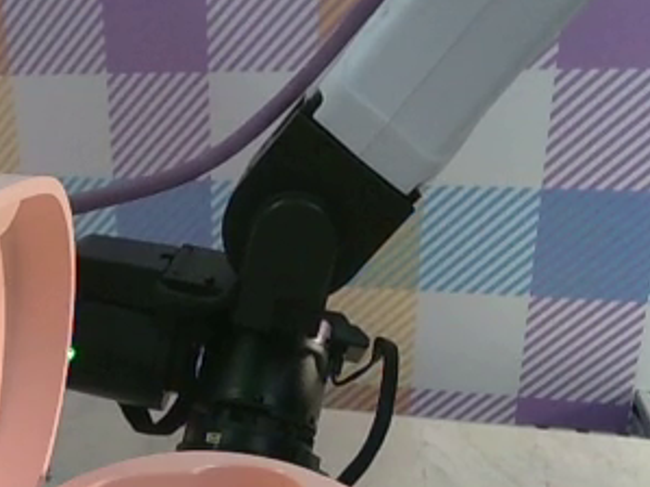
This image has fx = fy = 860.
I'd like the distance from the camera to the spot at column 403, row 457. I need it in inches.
23.9 in
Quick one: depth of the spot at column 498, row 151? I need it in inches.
27.5 in
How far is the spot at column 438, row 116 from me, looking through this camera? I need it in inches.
12.8 in
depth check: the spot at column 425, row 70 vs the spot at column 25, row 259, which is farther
The spot at column 425, row 70
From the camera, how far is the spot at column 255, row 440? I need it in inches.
13.5 in
